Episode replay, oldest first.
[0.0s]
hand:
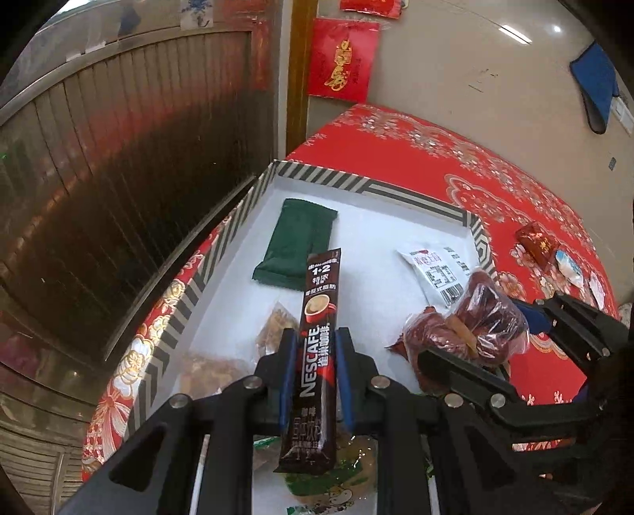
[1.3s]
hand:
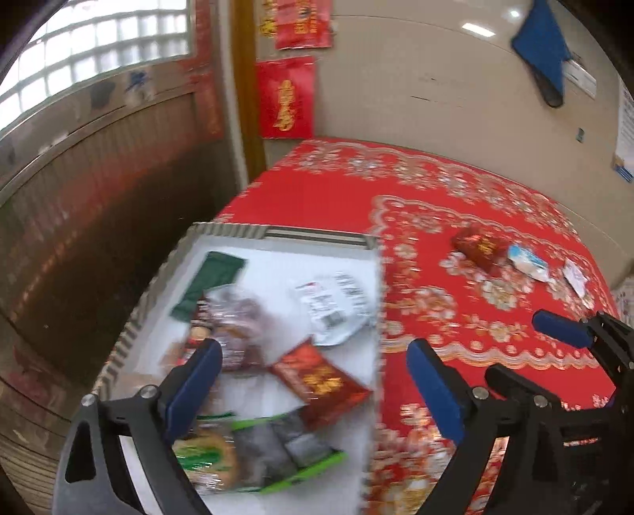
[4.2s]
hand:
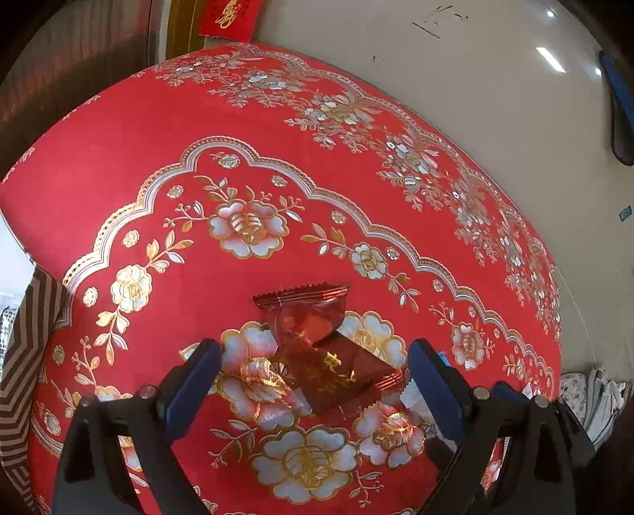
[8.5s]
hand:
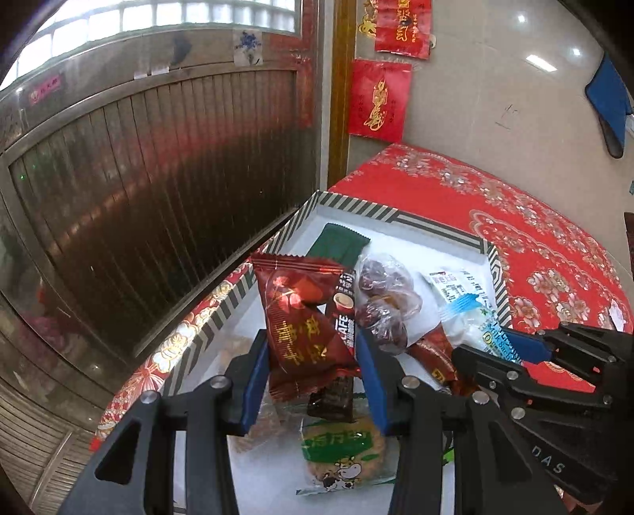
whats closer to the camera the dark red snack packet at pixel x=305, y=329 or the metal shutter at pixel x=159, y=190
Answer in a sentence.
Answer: It looks like the dark red snack packet is nearer.
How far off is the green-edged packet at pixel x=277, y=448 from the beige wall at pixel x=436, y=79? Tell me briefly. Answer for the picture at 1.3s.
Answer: Best guess: 29.8 inches.
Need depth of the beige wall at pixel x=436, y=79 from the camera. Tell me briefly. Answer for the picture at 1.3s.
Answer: 16.4 inches.
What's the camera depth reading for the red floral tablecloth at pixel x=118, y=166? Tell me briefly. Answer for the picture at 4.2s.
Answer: 5.1 inches, roughly.
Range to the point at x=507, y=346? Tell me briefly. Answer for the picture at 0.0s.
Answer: Looks like 3.8 inches.
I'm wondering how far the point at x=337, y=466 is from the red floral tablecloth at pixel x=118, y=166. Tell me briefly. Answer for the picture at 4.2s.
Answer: approx 10.1 inches
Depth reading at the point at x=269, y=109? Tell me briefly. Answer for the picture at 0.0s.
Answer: Roughly 21.8 inches.
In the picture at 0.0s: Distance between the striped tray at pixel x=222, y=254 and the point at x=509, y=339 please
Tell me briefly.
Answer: Estimated: 7.7 inches.
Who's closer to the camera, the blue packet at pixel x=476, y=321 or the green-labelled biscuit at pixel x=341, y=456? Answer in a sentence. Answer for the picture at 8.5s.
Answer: Pretty sure it's the green-labelled biscuit.
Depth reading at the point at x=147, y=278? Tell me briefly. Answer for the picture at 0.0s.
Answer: Around 15.3 inches.
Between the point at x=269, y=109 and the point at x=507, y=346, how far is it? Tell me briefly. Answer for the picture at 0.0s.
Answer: Close to 27.8 inches.
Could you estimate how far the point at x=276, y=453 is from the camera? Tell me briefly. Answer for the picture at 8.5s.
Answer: Roughly 4.8 inches from the viewpoint.
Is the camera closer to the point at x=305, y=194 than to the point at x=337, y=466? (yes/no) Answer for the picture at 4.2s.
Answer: No
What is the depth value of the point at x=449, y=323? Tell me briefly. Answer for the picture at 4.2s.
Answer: Looks like 6.8 inches.
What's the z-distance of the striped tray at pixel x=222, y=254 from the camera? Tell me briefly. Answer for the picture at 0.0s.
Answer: Maybe 6.7 inches.
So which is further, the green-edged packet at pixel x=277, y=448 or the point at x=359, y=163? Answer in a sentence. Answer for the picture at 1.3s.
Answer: That would be the point at x=359, y=163.
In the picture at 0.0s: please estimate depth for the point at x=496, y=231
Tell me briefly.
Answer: 10.2 inches from the camera.
